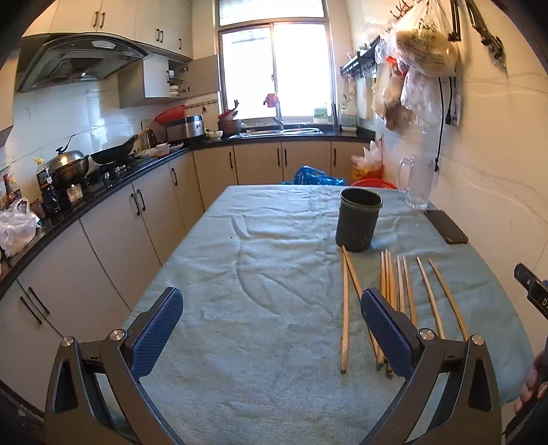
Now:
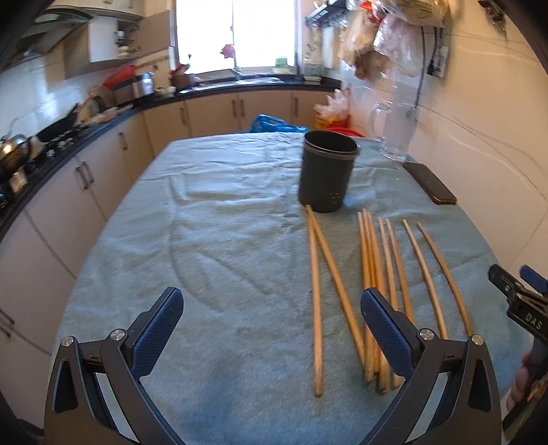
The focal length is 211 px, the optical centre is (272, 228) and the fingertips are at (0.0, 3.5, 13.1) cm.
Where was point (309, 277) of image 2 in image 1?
[342, 294]
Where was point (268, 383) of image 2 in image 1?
[307, 361]
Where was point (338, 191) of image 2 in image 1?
[366, 236]
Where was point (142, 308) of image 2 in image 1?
[213, 309]
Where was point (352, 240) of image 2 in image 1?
[375, 271]
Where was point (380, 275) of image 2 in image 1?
[394, 296]
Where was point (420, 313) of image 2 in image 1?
[424, 324]
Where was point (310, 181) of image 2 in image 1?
[345, 228]
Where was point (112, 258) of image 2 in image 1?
[186, 272]
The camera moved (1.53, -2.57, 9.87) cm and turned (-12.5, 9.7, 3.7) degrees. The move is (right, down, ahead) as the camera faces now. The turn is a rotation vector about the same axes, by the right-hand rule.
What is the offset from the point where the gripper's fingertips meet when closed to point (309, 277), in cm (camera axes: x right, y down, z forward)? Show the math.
Match in image 1: (342, 294)
Lens distortion: too large to triangulate
Estimated depth ≈ 22.5 cm
Right of the camera ≈ 4.1 cm
Down from the camera ≈ 5.4 cm
From the fingertips = (right, down, depth) - fingertips = (4.1, 5.4, 22.5) - (0.0, 3.5, 13.1) = (4.1, 1.9, 9.4) cm
Would the fingertips close on that exact spot? no
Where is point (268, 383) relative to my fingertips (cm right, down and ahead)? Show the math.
Match in image 1: (307, 361)
Lens distortion: too large to triangulate
Estimated depth ≈ 14.3 cm
Right of the camera ≈ -0.4 cm
Down from the camera ≈ 13.2 cm
From the fingertips = (right, down, depth) - fingertips = (-0.4, 13.2, 14.3) - (0.0, 3.5, 13.1) = (-0.4, 9.7, 1.2) cm
Would the fingertips close on that exact spot? no
